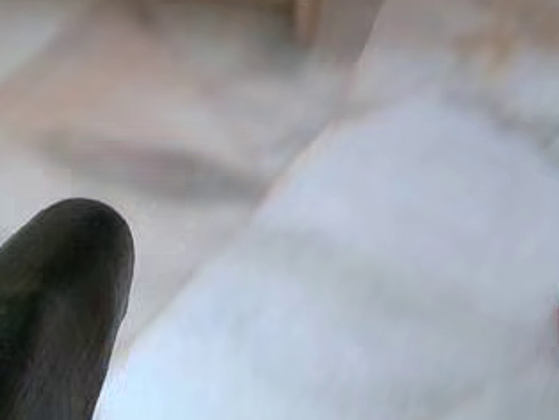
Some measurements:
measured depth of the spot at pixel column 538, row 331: 71cm
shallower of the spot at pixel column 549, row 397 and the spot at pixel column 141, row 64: The spot at pixel column 549, row 397
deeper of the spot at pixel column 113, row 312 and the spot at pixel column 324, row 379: The spot at pixel column 324, row 379
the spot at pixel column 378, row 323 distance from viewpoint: 71cm
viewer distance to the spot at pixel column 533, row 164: 79cm
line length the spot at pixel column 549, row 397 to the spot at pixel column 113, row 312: 66cm
